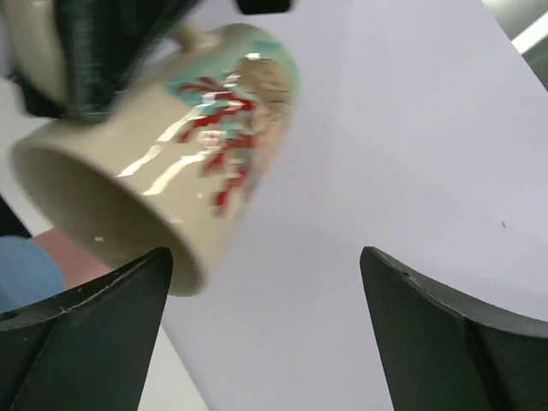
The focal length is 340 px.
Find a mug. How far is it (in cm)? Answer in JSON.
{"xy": [166, 175], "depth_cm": 11.3}
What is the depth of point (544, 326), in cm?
7.0
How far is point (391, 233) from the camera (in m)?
0.697
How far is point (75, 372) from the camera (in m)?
0.076
